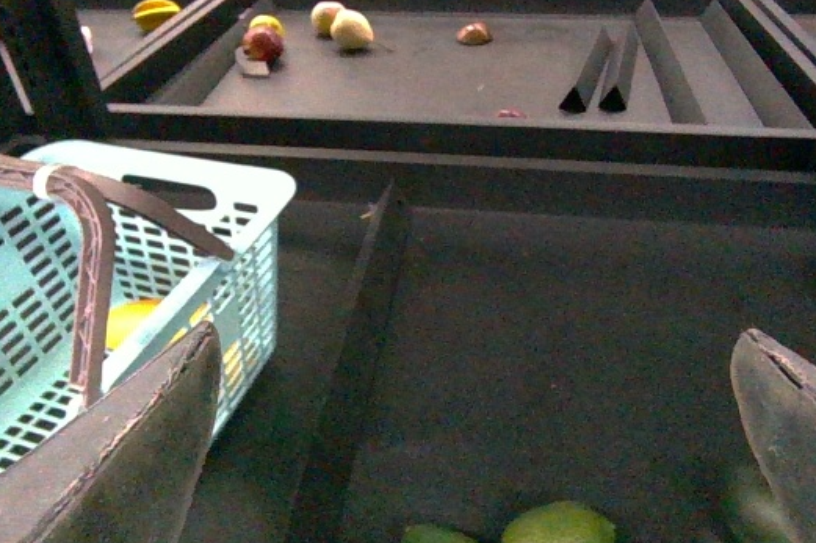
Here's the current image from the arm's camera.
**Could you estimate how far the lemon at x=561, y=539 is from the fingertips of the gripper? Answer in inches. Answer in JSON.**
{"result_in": 15.3}

